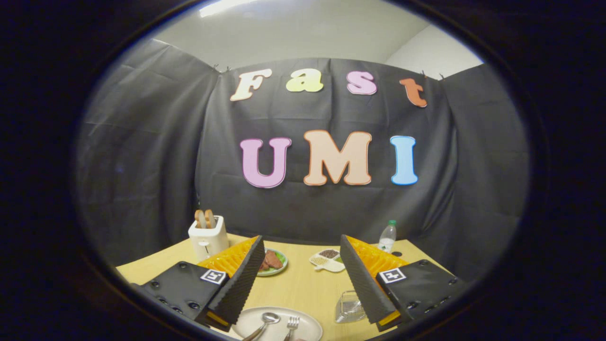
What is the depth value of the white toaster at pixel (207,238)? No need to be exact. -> 426 millimetres
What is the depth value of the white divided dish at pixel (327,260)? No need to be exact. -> 543 millimetres
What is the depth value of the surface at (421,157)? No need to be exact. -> 675 millimetres
